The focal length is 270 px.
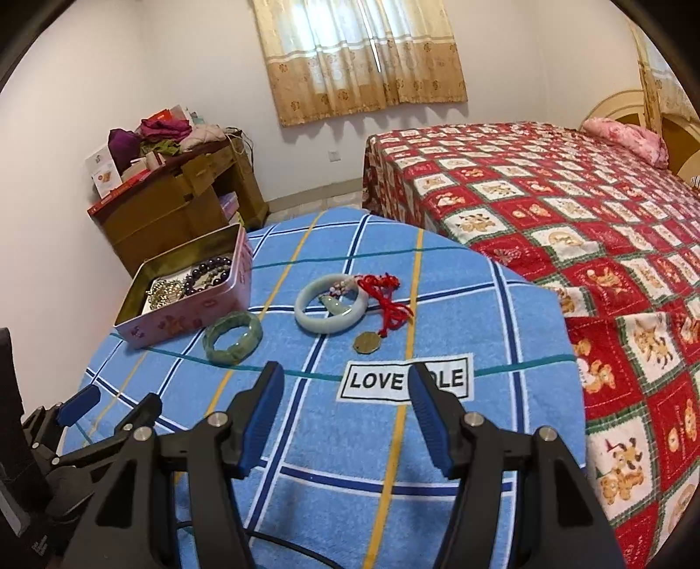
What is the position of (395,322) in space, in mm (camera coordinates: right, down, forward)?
(46, 20, 228)

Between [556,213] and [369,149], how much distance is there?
3.464 ft

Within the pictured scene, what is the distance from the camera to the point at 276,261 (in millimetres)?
353

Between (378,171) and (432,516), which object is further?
(378,171)

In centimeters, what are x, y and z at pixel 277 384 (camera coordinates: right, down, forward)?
(-2.7, 3.6, 10.6)

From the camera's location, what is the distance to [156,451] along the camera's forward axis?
0.192 feet

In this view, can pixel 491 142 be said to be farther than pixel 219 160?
No

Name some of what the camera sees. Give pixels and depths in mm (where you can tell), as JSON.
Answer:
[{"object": "red patchwork cover", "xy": [569, 210]}, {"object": "pale jade bangle", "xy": [331, 303]}, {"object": "dark green segmented bracelet", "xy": [233, 338]}, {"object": "red cord", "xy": [387, 302]}, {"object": "pink tin box", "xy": [197, 308], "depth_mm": 272}, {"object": "brass coin pendant", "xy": [366, 342], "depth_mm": 221}]

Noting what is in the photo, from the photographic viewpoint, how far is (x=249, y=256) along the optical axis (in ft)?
1.202

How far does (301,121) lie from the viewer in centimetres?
168.7

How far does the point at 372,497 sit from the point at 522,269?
26.6cm

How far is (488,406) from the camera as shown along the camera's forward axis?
14.1 centimetres

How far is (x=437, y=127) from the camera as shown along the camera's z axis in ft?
3.367

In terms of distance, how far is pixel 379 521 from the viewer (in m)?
0.113

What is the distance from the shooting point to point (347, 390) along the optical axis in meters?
0.191

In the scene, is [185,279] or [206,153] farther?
[206,153]

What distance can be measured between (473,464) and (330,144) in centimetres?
223.3

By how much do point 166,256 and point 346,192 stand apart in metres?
1.990
